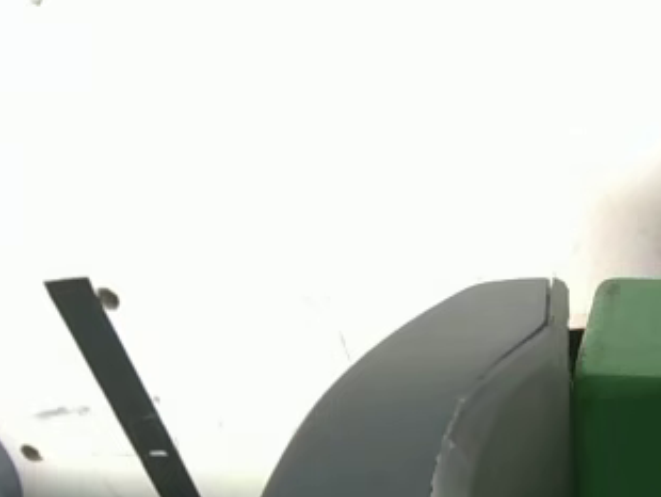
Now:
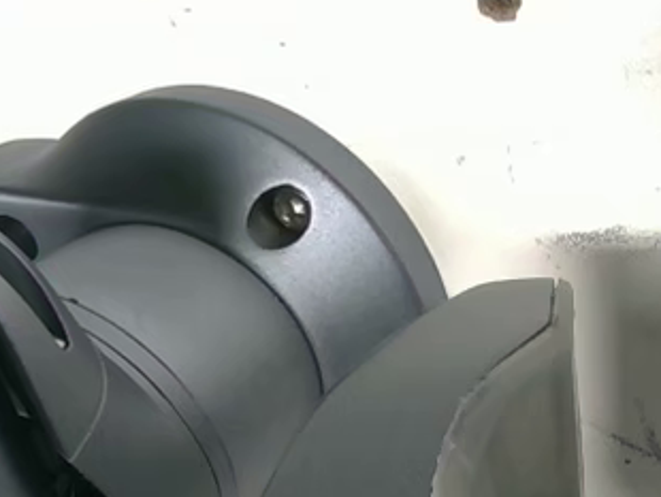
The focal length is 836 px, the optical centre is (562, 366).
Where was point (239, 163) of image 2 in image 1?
out of view
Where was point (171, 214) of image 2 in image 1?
out of view
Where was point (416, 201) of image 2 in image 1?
out of view
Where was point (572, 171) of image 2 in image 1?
[33, 386]
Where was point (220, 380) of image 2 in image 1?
out of view
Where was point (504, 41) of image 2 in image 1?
out of view
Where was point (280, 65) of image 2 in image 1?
out of view
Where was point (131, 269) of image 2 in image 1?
out of view
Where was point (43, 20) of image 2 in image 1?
out of view
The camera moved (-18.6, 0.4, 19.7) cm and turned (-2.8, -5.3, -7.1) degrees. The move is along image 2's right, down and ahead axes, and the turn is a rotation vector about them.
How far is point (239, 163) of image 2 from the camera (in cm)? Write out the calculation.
Same point in image 1: out of view, so can't triangulate
Estimated depth ≈ 16.4 cm
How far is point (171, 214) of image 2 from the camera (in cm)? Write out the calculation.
Same point in image 1: out of view, so can't triangulate
Estimated depth ≈ 16.6 cm
